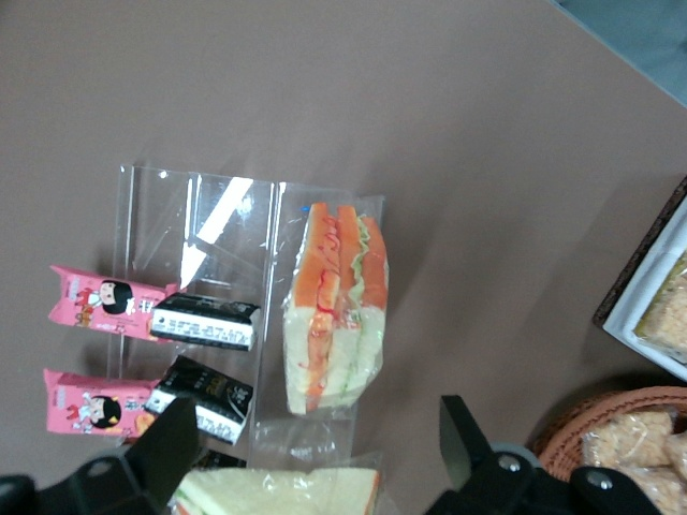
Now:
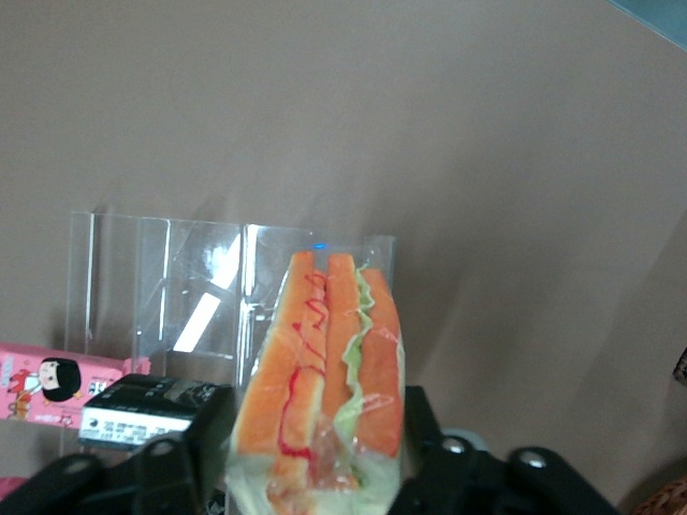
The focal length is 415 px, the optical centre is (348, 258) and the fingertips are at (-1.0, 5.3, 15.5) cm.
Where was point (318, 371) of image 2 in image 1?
[336, 272]
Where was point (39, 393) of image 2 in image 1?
[99, 307]
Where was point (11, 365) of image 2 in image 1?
[77, 284]
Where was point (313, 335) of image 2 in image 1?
[331, 253]
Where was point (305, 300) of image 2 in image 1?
[324, 233]
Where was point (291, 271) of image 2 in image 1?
[312, 215]
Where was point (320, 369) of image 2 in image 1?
[337, 272]
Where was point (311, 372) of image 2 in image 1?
[332, 272]
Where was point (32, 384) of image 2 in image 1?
[94, 300]
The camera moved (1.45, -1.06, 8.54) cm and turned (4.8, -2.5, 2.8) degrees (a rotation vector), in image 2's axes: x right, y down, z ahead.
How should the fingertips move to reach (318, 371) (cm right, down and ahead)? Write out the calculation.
In image 1: (336, 272)
Lens distortion: small
With the camera's turn undone = (336, 272) rotated by (-4.8, 2.5, -2.8) degrees = (356, 307)
Parallax in y = 307 - 371 = -64 px
Pixels from centre = 307 - 258 = 49 px
Depth = (focal length * move down - pixels from centre * move ahead) / parallax = (415 * (-1.06) - 49 * 8.54) / (-64) = (-439.9 - 418.46) / (-64) = -858.36 / (-64) = 13.4 cm
Right of the camera = (x - centre x) * depth / focal length = (318 - 348) * 13.4 / 415 = -1.0 cm
Down from the camera = (y - centre y) * depth / focal length = (371 - 258) * 13.4 / 415 = 3.6 cm
From the fingertips = (right, down, depth) - fingertips = (-1.0, 3.6, 13.4) - (-1.0, 5.3, 15.5) = (0.0, -1.7, -2.1) cm
If I closed now, would that point be between the fingertips? no
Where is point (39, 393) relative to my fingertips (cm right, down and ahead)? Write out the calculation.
In image 1: (99, 307)
Lens distortion: small
With the camera's turn undone = (99, 307) rotated by (-4.8, 2.5, -2.8) degrees = (123, 353)
Parallax in x = 123 - 39 = 84 px
Pixels from centre = 123 - 348 = -225 px
Depth = (focal length * move right - pixels from centre * move ahead) / parallax = (415 * 1.45 - (-225) * 8.54) / 84 = (601.75 - (-1921.5)) / 84 = 2523.25 / 84 = 30.0 cm
Right of the camera: about -22.6 cm
Down from the camera: about 9.9 cm
From the fingertips = (right, down, depth) - fingertips = (-22.6, 9.9, 30.0) - (-1.0, 5.3, 15.5) = (-21.6, 4.6, 14.5) cm
If I closed now, would that point be between the fingertips? no
